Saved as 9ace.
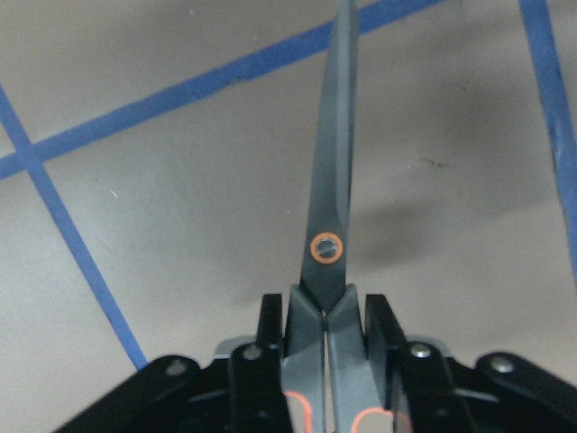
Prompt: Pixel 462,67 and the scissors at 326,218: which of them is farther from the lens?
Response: pixel 462,67

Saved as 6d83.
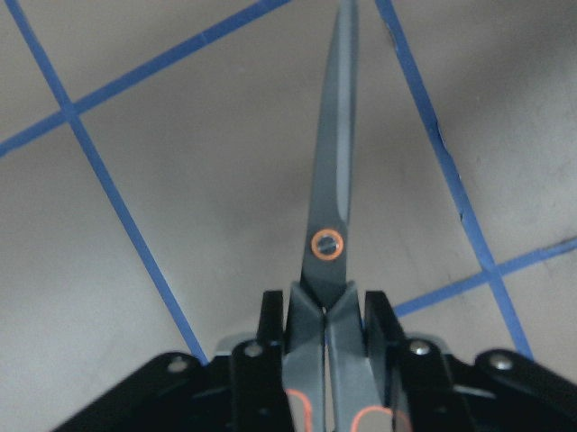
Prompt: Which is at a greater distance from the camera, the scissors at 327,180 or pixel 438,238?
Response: pixel 438,238

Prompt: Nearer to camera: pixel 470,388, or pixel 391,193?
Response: pixel 470,388

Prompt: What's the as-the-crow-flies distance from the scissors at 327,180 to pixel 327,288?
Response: 0.037m

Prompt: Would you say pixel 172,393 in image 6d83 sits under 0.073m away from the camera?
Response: no

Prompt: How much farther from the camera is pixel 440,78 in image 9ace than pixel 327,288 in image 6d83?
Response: 0.037m

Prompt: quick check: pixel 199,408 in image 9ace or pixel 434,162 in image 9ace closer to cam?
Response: pixel 199,408 in image 9ace

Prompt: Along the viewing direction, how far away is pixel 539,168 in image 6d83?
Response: 0.297m

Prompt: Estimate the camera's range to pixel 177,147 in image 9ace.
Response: 0.202m

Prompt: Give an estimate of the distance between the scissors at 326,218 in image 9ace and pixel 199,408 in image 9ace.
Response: 0.070m

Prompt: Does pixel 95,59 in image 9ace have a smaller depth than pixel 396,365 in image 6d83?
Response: no

